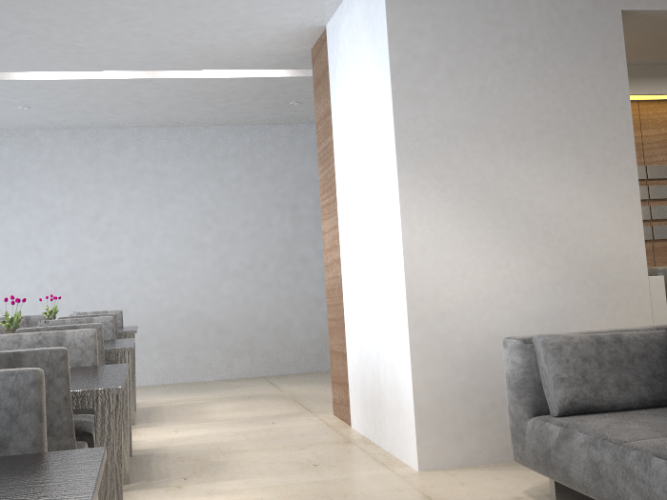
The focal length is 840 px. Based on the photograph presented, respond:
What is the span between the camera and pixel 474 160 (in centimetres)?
407

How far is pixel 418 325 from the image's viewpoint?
156 inches

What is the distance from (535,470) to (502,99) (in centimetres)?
179

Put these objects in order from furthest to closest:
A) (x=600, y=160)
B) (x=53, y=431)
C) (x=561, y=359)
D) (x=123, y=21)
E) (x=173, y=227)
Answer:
(x=173, y=227) > (x=123, y=21) > (x=600, y=160) > (x=561, y=359) > (x=53, y=431)

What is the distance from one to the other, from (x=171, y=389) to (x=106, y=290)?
46.1 inches

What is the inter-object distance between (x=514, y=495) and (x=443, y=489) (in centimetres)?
31

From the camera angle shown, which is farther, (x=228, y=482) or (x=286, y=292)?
(x=286, y=292)

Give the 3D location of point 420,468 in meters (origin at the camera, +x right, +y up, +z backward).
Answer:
(0.40, -0.99, -3.93)

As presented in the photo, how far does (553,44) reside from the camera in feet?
13.7

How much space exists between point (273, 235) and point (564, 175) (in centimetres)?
460

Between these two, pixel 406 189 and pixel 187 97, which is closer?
pixel 406 189

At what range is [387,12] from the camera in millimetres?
4008

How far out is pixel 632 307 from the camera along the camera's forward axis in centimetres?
420

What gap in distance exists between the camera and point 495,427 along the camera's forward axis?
4.02 m

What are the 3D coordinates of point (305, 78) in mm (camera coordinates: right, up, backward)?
(-223, 1365, -6627)

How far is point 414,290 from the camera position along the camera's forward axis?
13.0 feet

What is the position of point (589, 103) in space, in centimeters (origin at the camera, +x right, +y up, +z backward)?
(128, 74, -421)

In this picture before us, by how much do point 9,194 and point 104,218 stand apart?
2.99 ft

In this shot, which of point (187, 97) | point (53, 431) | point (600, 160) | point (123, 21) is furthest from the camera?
point (187, 97)

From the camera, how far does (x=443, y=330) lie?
13.1ft

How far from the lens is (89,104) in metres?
7.03

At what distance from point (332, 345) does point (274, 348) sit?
9.24ft
